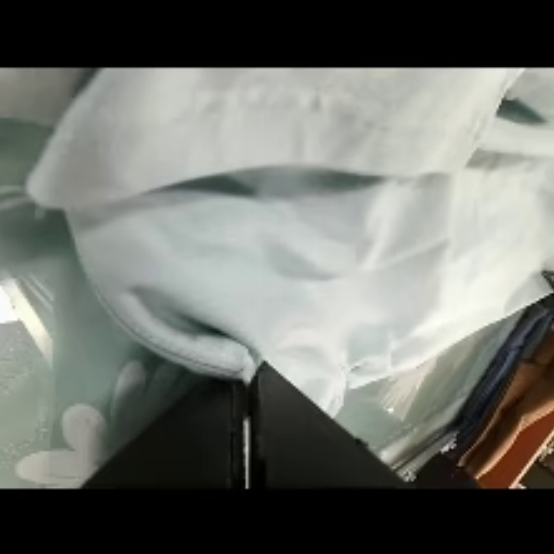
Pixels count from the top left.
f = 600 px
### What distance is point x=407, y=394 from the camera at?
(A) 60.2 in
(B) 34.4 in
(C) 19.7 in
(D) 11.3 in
C

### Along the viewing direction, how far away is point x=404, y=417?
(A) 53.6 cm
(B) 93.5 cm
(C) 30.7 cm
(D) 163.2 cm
A

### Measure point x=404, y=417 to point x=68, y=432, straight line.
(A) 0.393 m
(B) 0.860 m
A

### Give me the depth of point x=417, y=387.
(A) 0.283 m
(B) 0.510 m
B

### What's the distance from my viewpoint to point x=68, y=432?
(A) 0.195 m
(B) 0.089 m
A

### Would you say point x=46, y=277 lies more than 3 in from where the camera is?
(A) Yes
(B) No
A

